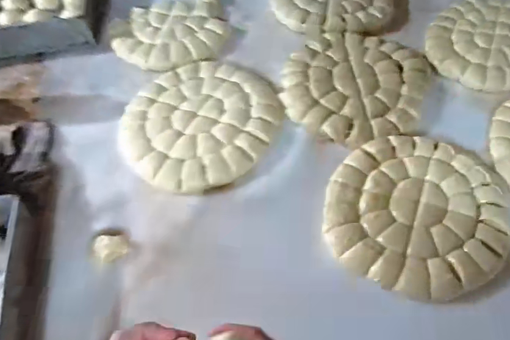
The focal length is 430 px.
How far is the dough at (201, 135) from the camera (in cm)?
72.6
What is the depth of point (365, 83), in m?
0.773
